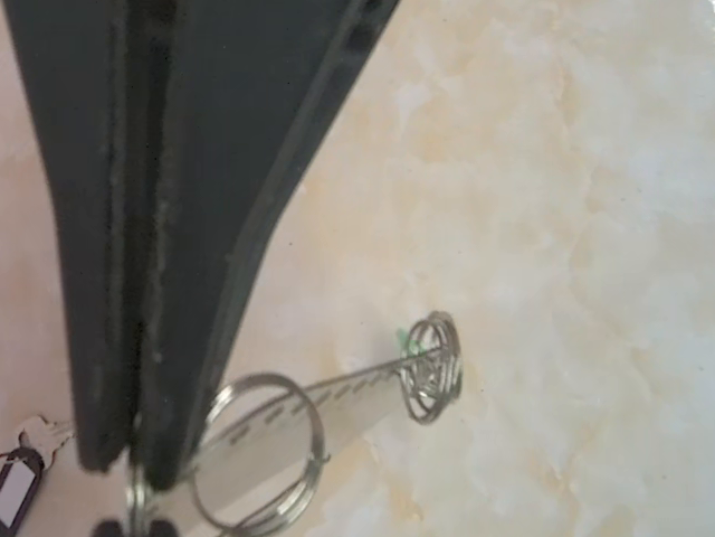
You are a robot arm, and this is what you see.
### How far away from the viewer does the point at (496,285) sit?
Roughly 34.9 cm.

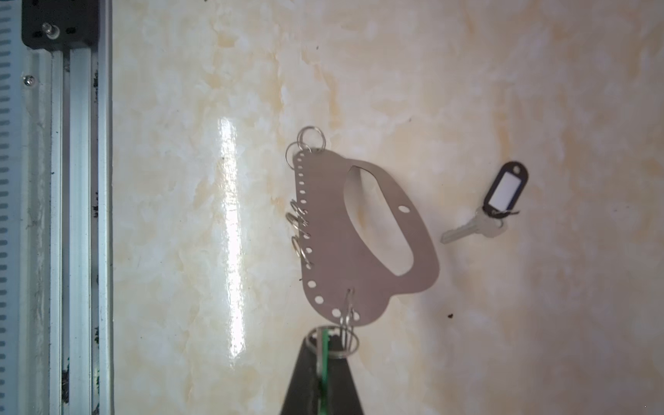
### How far away from the viewer does the point at (190,236) sit?
Roughly 23.0 cm.

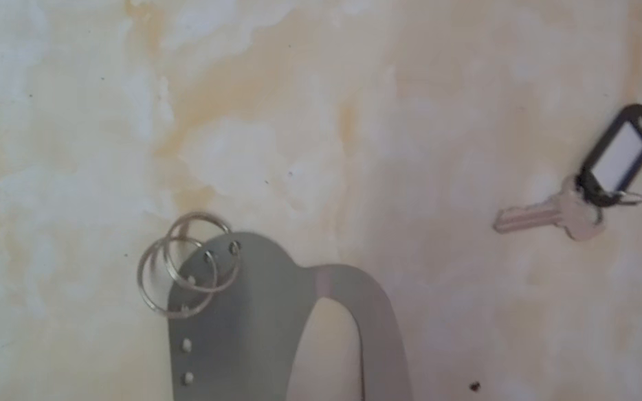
### How far away from the viewer does the point at (465,150) sit?
Roughly 17.8 cm.

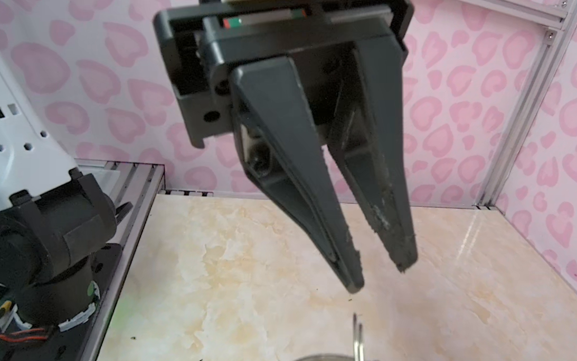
### How far away from the viewer does the point at (553,273) sit?
Roughly 58.0 cm.

